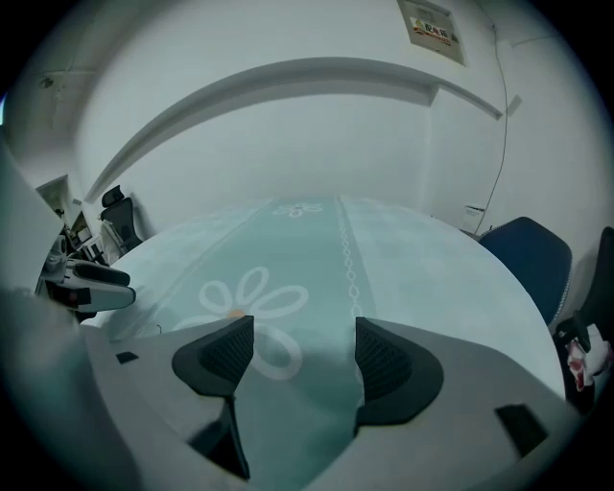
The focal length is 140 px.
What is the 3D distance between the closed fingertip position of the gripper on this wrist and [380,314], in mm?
81

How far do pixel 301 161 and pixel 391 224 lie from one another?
72.7 centimetres

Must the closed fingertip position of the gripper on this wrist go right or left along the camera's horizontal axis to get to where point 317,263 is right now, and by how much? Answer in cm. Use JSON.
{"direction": "right", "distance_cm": 2.2}

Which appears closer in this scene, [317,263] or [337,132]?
[317,263]

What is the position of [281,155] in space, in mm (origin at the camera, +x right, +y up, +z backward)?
(-151, 552, -794)

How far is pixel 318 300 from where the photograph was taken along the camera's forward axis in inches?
5.82

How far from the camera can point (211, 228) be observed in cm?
37.5

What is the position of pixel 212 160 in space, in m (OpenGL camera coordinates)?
(-0.648, 0.593, -0.814)

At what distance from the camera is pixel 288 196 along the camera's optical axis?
92.1 centimetres

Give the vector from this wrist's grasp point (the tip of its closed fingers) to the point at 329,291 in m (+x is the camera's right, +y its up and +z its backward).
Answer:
(0.033, 0.003, -0.050)

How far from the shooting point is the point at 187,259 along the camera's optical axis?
0.240 m

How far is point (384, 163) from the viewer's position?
2.495ft

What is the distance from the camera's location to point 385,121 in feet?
2.066

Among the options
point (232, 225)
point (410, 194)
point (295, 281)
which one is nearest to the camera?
point (295, 281)

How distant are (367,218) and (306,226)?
15.6 cm

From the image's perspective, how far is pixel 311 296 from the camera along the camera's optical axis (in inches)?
6.03

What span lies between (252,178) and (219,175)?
262mm

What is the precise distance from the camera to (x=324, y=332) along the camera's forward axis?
0.385ft

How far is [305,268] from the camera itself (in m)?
0.196

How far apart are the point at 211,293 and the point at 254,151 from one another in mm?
927

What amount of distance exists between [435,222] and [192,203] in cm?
146.6

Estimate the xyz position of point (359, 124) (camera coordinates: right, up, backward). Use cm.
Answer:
(30.6, 70.5, -66.2)

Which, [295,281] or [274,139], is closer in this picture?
[295,281]

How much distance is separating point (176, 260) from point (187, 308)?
166mm

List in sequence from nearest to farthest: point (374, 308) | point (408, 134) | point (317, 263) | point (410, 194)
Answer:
point (374, 308)
point (317, 263)
point (408, 134)
point (410, 194)

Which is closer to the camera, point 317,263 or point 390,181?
point 317,263
